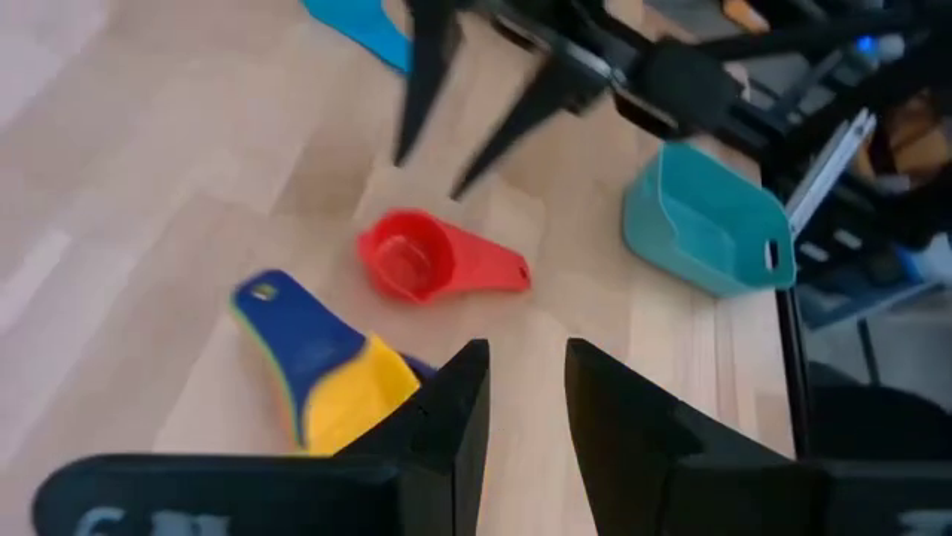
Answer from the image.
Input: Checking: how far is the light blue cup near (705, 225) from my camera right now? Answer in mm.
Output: 485 mm
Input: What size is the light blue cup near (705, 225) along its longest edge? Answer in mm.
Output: 166 mm
